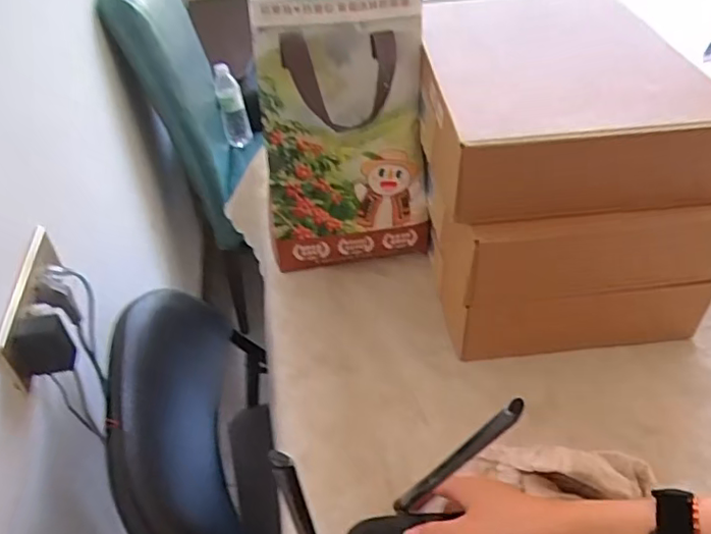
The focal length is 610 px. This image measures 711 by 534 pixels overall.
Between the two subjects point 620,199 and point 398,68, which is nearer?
point 620,199

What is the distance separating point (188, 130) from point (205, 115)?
26.4cm

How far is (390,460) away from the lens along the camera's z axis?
56.0cm

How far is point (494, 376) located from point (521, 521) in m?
0.229

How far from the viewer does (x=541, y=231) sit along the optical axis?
550 mm

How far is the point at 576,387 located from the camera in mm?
626

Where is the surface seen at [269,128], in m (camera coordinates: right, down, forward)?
(-0.094, -0.151, 0.666)

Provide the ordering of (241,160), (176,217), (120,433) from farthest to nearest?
1. (241,160)
2. (176,217)
3. (120,433)

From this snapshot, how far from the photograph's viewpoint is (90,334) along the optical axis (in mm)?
723

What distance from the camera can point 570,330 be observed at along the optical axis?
62.8cm

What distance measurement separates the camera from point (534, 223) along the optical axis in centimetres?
55.8

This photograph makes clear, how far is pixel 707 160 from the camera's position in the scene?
53.3cm

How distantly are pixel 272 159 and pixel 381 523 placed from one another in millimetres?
395

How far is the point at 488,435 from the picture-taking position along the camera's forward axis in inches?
15.10

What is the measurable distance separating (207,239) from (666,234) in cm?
104.2

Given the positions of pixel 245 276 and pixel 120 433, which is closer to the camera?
pixel 120 433

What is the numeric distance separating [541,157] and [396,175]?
0.214m

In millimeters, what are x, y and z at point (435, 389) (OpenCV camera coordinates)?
(82, 126, 623)

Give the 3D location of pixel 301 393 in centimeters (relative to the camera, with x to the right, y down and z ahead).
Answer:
(-5.6, 13.0, 62.4)

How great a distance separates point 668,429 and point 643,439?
2.8 cm

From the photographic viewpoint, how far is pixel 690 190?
552 mm

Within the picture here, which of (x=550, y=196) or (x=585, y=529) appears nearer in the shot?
(x=585, y=529)

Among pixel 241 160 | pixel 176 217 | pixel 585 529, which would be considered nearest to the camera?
pixel 585 529
